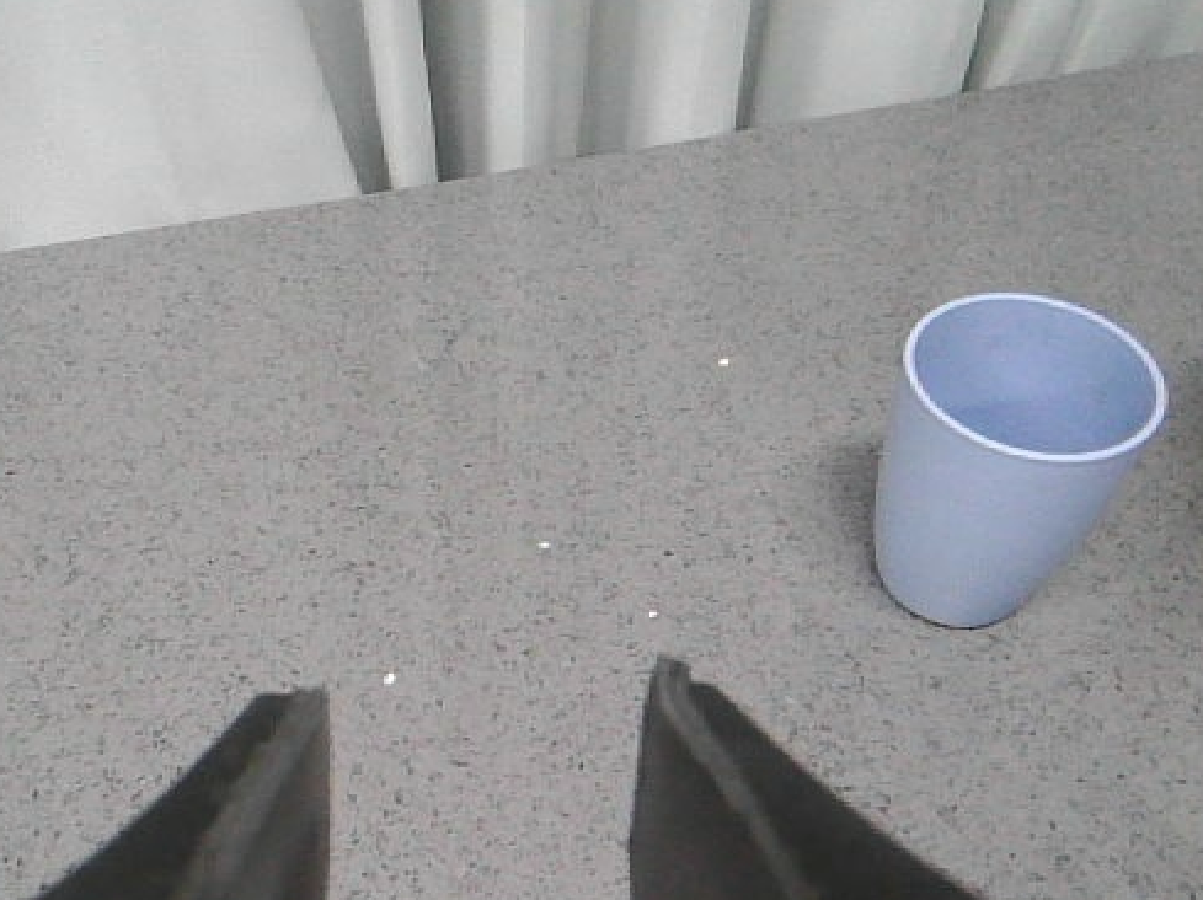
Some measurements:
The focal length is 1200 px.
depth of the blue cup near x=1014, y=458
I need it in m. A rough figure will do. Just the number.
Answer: 0.36
